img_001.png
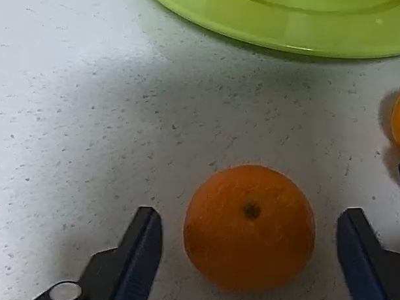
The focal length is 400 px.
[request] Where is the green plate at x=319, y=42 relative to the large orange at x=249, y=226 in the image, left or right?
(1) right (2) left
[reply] (1)
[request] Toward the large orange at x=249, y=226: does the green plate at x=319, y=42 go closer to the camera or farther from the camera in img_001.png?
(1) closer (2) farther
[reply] (1)
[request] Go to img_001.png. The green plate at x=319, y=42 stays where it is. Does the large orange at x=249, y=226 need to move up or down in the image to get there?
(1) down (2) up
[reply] (2)
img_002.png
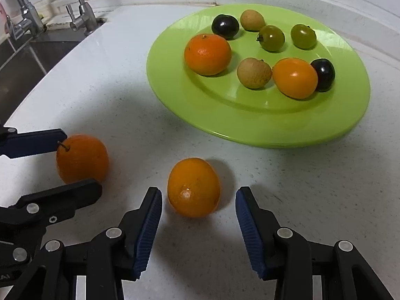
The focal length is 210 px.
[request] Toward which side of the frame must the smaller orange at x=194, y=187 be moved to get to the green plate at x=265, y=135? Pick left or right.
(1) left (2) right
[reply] (2)
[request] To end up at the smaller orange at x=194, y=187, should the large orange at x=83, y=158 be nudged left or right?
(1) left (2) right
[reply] (2)
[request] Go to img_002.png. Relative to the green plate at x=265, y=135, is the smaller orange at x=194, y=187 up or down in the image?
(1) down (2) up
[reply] (1)
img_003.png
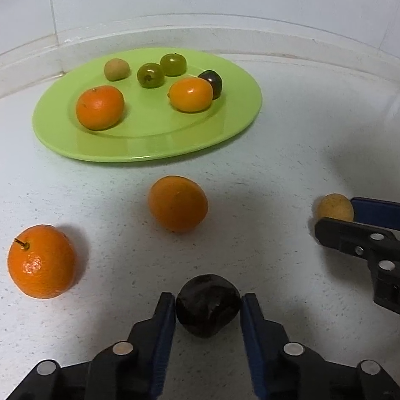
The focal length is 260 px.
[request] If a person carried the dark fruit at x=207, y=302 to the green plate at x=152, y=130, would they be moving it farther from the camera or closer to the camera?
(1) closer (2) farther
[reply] (2)
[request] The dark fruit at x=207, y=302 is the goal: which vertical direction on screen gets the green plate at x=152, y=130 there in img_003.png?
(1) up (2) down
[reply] (2)
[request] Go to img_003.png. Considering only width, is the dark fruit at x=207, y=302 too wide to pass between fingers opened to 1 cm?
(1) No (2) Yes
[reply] (2)
